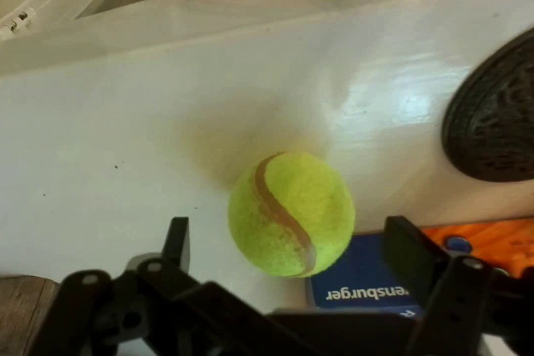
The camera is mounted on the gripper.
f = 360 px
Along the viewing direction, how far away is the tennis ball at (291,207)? 0.157 m
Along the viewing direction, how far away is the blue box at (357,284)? 0.213 m
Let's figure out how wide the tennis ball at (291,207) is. 0.058 m
